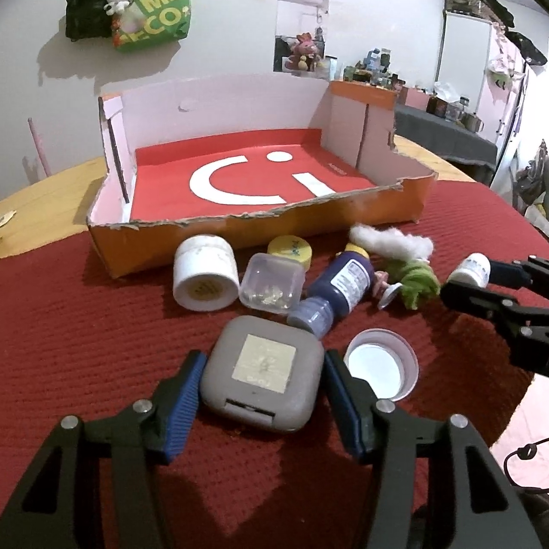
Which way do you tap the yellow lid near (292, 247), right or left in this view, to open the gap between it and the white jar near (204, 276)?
right
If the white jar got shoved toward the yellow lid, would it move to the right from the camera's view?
yes
